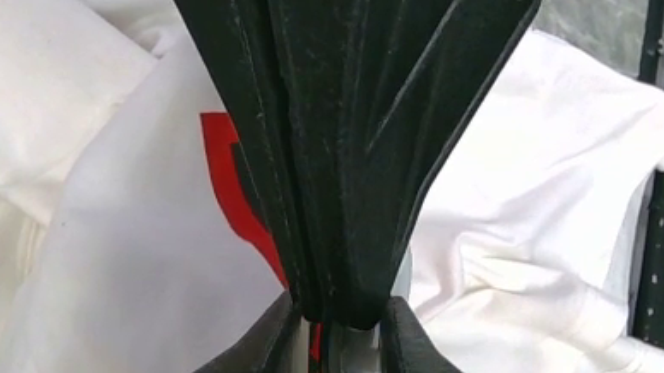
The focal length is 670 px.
<question>hmm, the white cloth near 4,28... left of my hand or right?</question>
<answer>left</answer>
<question>would 7 cm of forward travel leave the gripper short of the white cloth near 4,28</question>
<answer>yep</answer>
